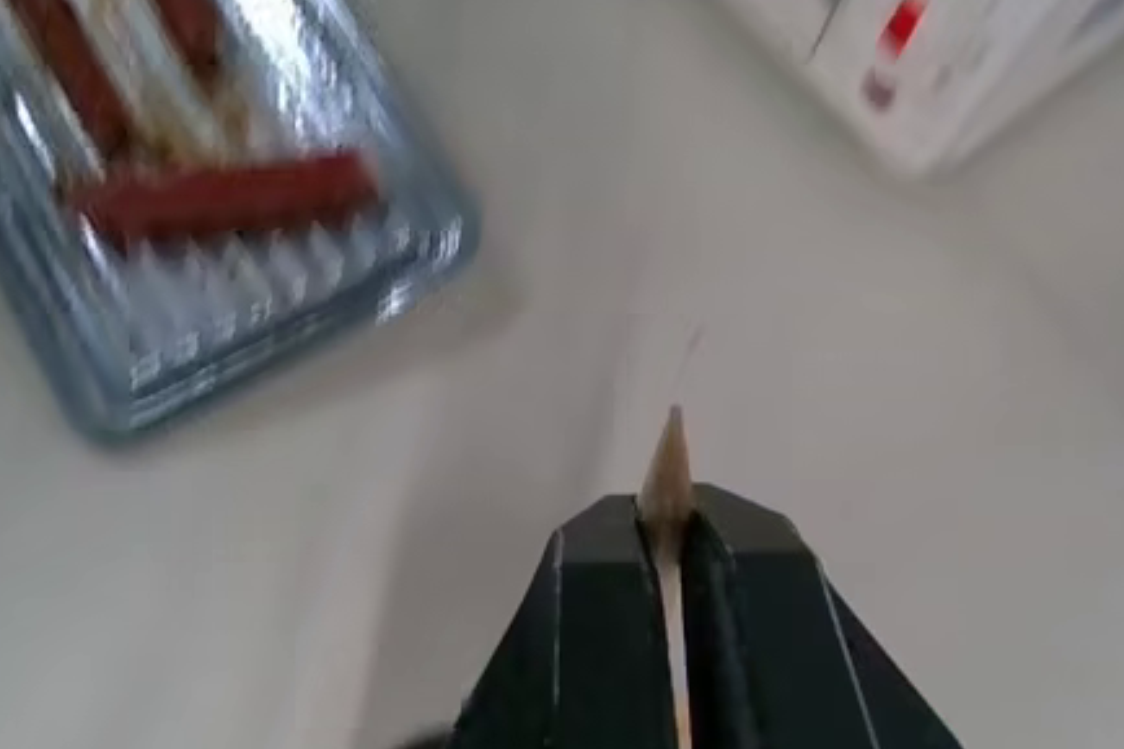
From this photo, how wide is the glossy red-brown sausage at (x=216, y=203)? Answer: My estimate is 0.8 inches.
Measure how far the glossy red-brown sausage at (x=216, y=203) and the silver tray at (x=141, y=333) are from each other. Answer: ~1.8 inches
What is the real-world size of the glossy red-brown sausage at (x=216, y=203) at its longest? Answer: I make the glossy red-brown sausage at (x=216, y=203) about 3.4 inches.
What's the range from the camera to the glossy red-brown sausage at (x=216, y=203)? Answer: Close to 12.6 inches.
